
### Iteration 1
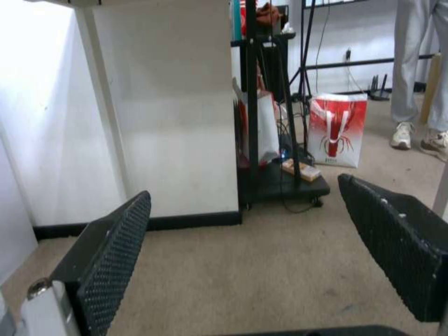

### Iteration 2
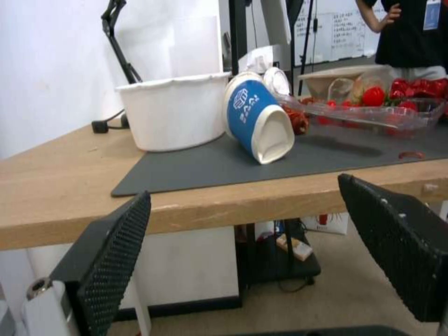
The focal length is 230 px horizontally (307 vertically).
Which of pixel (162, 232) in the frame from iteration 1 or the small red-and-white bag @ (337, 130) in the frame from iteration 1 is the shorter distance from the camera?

Pixel (162, 232) in the frame from iteration 1

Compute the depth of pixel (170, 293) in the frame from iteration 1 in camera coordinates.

About 28.6 in

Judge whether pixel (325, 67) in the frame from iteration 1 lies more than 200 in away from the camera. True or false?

False

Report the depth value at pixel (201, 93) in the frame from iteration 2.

About 14.3 in

